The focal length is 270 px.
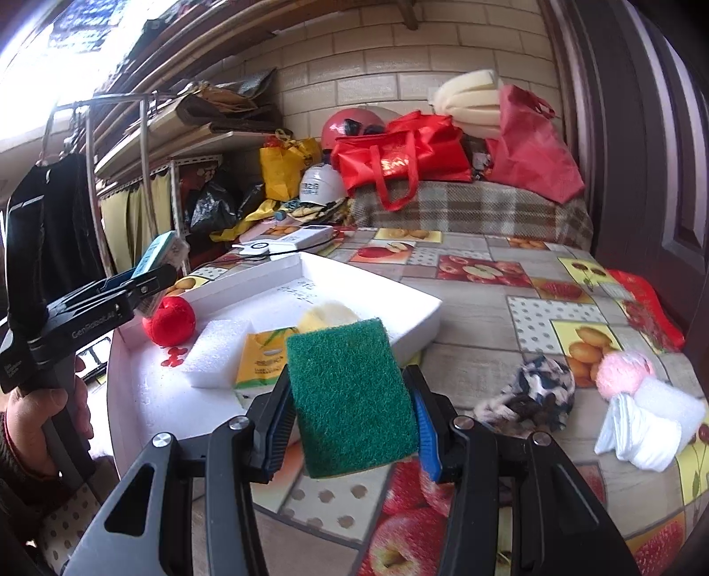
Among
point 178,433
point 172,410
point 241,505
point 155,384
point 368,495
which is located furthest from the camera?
point 155,384

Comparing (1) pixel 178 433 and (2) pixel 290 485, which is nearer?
(2) pixel 290 485

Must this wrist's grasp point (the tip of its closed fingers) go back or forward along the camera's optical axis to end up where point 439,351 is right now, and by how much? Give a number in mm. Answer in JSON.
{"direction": "forward", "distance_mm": 125}

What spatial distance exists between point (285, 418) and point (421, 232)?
0.621 m

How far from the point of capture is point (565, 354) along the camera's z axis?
221 millimetres

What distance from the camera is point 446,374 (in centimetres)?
22.4

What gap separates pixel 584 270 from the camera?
0.387 metres

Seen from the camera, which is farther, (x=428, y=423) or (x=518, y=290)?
(x=518, y=290)

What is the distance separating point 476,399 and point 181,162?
4.125 ft

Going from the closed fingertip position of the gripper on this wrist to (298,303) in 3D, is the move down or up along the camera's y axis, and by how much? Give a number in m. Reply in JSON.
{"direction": "up", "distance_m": 0.032}

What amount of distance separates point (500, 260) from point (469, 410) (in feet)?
1.201

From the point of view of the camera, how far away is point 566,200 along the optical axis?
50.6cm

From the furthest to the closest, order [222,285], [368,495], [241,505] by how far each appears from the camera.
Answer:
[222,285] → [368,495] → [241,505]

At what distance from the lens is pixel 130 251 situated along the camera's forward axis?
116.5 cm

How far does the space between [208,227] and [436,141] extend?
0.920 m

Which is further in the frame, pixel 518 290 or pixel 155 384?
pixel 518 290

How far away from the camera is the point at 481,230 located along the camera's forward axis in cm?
68.2

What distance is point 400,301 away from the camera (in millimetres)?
294

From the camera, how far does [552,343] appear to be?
0.240 metres

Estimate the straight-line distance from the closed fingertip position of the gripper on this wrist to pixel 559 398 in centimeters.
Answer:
14.9

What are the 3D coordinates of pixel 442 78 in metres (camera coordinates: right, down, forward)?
(0.357, -0.869, 0.761)

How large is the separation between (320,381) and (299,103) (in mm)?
1309

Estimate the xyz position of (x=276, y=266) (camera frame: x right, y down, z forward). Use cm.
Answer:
(-11.1, -5.1, 39.5)

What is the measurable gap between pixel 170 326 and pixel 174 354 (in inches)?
1.29

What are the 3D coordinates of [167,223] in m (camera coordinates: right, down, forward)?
(-0.784, -0.327, 0.942)

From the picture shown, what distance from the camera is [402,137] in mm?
670

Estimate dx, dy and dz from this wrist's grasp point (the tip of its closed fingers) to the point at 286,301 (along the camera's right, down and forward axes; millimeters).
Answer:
(-87, -35, 228)
